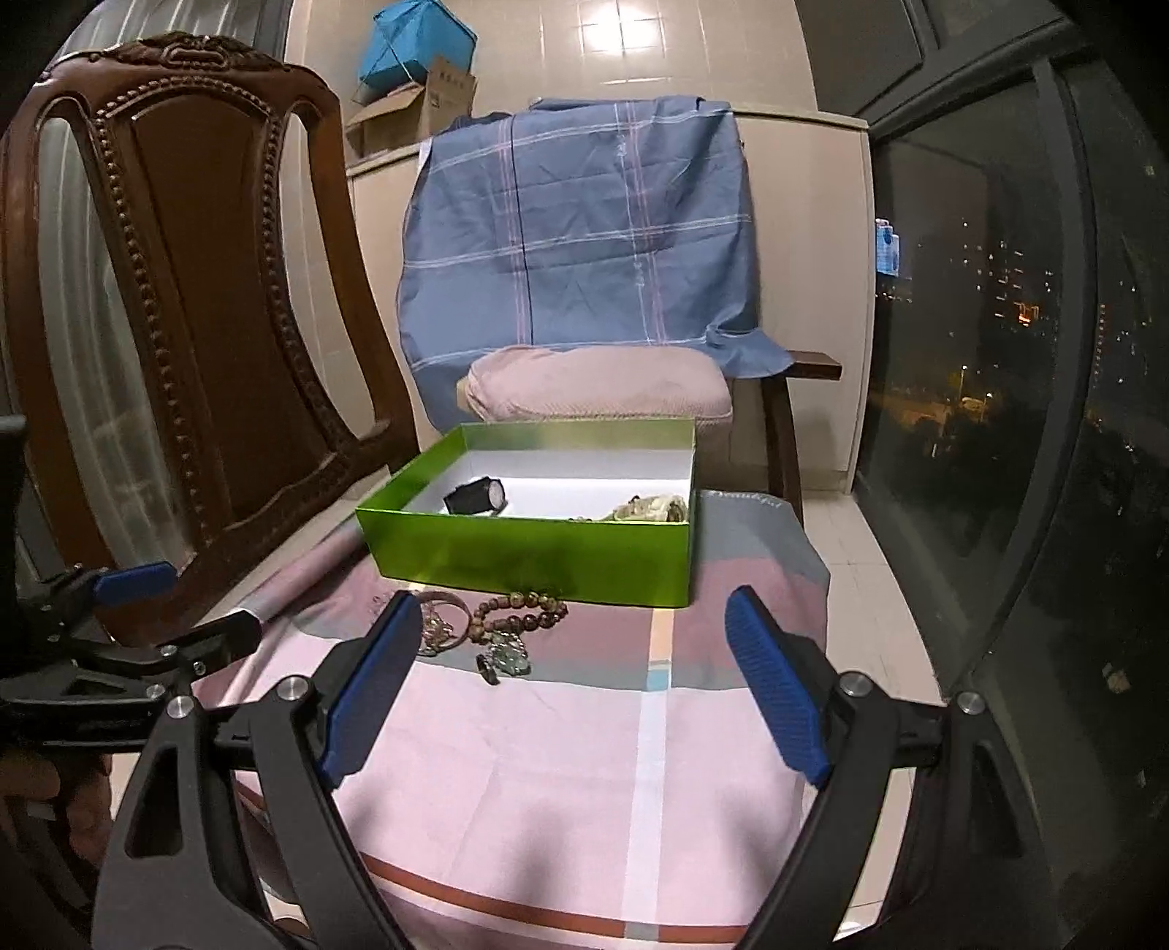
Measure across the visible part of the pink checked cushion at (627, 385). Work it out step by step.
Real span ≈ 37.7 cm
Opposite edges: (467, 379), (728, 389)
Span in the image = √((728 − 467)² + (389 − 379)²) = 261 px
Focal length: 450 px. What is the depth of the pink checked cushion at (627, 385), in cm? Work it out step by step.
Distance = focal length × real span / span in the image = 450 × 37.7 / 261 = 65.0 cm
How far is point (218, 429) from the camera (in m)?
0.279
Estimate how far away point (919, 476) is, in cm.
83.8
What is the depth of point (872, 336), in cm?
99.5
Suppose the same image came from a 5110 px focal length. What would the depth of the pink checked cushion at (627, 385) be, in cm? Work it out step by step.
Distance = focal length × real span / span in the image = 5110 × 37.7 / 261 = 738.1 cm
